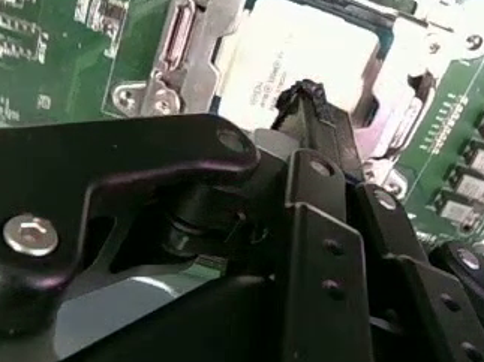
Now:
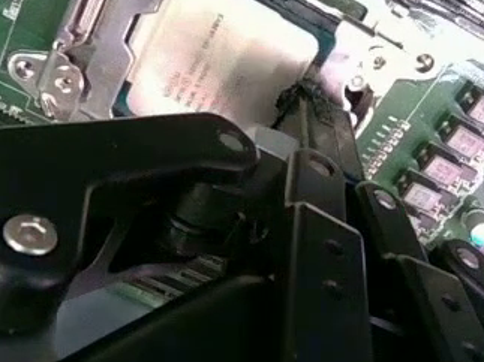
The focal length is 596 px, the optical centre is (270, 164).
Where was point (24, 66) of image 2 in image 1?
[125, 96]
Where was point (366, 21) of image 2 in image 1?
[417, 14]
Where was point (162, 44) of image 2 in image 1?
[244, 59]
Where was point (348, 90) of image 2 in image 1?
[410, 76]
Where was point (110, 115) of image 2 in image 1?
hidden
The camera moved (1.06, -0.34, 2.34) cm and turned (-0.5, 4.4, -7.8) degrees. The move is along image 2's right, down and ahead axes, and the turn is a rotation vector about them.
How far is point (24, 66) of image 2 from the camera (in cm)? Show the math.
In image 1: (125, 96)
Lens distortion: small
Without the rotation = (125, 96) rotated by (0.5, -4.4, 7.8) degrees = (87, 67)
Parallax in x = 87 − 24 = 63 px
Pixels from centre = 87 − 270 = -183 px
Depth = (focal length × move right − pixels from centre × move ahead) ÷ parallax = (596 × 1.06 − (-183) × 2.34) ÷ 63 = (631.76 − (-428.22)) ÷ 63 = 1059.98 ÷ 63 = 16.8 cm
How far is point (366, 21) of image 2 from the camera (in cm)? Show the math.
In image 1: (417, 14)
Lens distortion: small
Without the rotation = (417, 14) rotated by (0.5, -4.4, 7.8) degrees = (389, 29)
Parallax in x = 389 − 366 = 23 px
Pixels from centre = 389 − 270 = 119 px
Depth = (focal length × move right − pixels from centre × move ahead) ÷ parallax = (596 × 1.06 − 119 × 2.34) ÷ 23 = (631.76 − 278.46) ÷ 23 = 353.3 ÷ 23 = 15.4 cm
